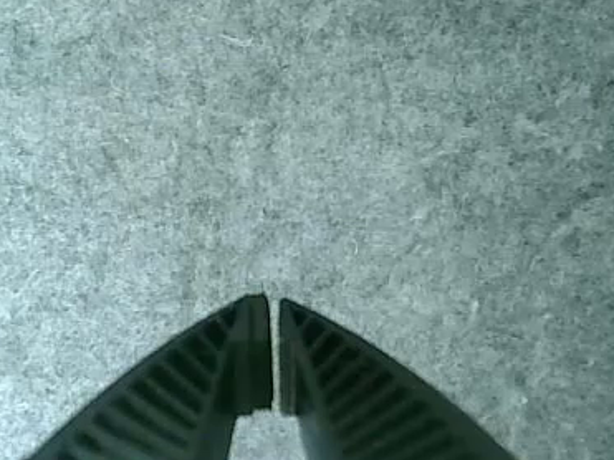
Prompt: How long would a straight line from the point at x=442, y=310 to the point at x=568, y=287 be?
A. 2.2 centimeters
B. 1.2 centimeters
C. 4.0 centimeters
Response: C

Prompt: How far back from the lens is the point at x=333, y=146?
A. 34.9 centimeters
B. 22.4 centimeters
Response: B

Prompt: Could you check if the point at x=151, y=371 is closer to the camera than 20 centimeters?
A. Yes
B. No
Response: A

